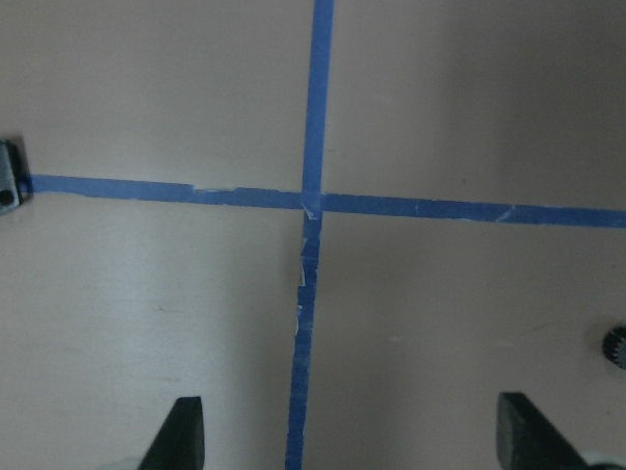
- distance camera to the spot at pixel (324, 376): 27.2 centimetres.
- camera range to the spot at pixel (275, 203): 25.6 centimetres.
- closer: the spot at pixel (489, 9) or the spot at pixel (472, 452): The spot at pixel (489, 9).
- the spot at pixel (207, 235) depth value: 25.8 centimetres.
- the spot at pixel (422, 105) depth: 24.9 centimetres.
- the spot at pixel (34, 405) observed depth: 27.3 centimetres.
